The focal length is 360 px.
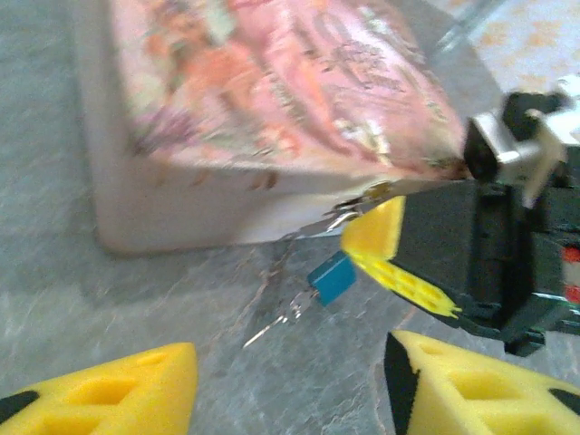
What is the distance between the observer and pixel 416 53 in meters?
0.283

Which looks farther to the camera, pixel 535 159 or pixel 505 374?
pixel 535 159

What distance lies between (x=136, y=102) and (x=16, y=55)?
0.456 feet

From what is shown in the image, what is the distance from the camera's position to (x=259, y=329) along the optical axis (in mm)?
201

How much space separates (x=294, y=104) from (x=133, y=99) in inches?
2.87

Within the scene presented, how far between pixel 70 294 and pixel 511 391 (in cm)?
16.9

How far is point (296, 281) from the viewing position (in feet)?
0.752

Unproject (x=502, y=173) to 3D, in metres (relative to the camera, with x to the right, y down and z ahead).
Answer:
(0.118, -0.024, 0.193)

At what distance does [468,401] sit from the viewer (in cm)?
5.6

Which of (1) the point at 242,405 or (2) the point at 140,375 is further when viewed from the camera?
(1) the point at 242,405

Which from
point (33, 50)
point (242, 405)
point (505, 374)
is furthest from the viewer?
point (33, 50)

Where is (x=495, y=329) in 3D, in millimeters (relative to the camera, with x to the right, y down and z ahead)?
(94, 50, 159)

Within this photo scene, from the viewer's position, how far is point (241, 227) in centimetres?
18.6

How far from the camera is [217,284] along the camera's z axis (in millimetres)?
200

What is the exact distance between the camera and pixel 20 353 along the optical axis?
0.142 m

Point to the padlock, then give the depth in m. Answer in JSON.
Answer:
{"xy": [330, 276], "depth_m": 0.194}

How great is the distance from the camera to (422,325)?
273 millimetres
